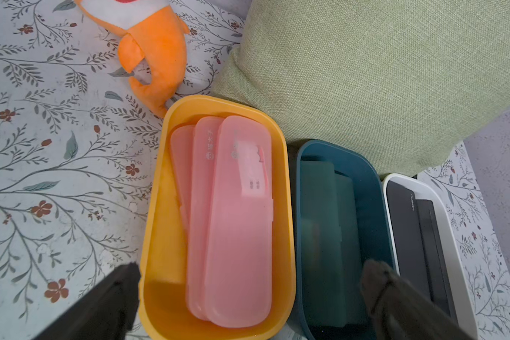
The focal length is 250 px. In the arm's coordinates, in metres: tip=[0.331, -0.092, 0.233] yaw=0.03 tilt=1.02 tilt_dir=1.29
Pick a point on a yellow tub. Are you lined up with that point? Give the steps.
Yellow tub: pixel (163, 243)
Spot straight below the gripper: (168, 274)
Gap right in the picture ≈ -0.010 m
Gap up in the picture ≈ 0.029 m
Picture right, in the arm's axes = (cos(yaw), sin(yaw)) = (cos(0.03), sin(0.03)) = (1.000, 0.030)
Picture up, in the arm's axes = (-sin(yaw), cos(yaw)) = (-0.030, 1.000)
Move = gap right · picture right + gap up · picture up = -0.010 · (1.000, 0.030) + 0.029 · (-0.030, 1.000) = (-0.011, 0.029) m
New position = tip + move = (0.331, -0.092) + (-0.011, 0.029) = (0.320, -0.063) m
Length of the move = √((-0.011)² + 0.029²) = 0.031 m
Lined up (within 0.02 m)? 0.031 ≥ 0.02, so no
